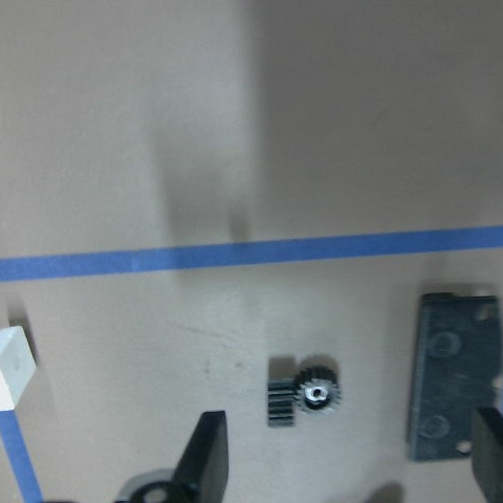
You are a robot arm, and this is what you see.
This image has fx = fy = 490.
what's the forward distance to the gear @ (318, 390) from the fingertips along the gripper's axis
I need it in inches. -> approx. 2.6 inches
